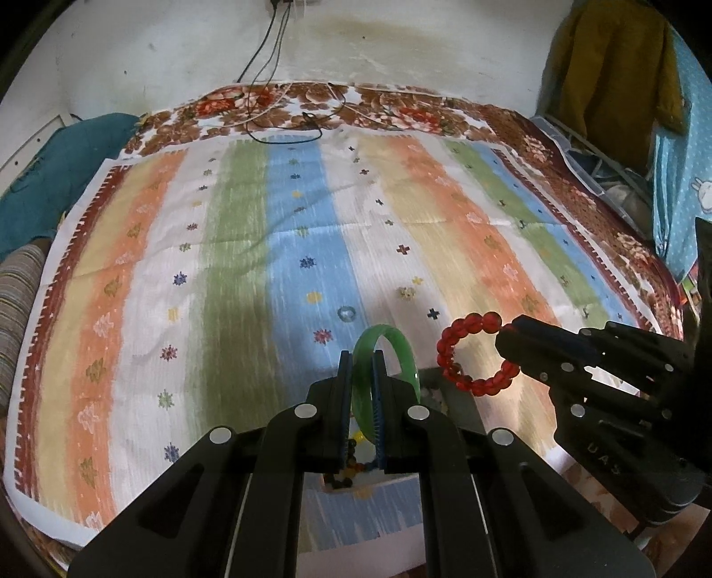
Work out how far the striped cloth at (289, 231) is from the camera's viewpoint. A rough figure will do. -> Roughly 41 cm.
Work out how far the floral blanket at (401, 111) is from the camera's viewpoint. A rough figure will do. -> Roughly 77 cm.
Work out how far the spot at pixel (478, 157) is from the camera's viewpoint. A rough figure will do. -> Roughly 71 cm.
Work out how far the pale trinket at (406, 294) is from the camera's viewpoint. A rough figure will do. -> Roughly 36 cm.
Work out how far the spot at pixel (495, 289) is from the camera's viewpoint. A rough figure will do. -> Roughly 40 cm.
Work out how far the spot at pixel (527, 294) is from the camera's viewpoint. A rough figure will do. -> Roughly 40 cm.
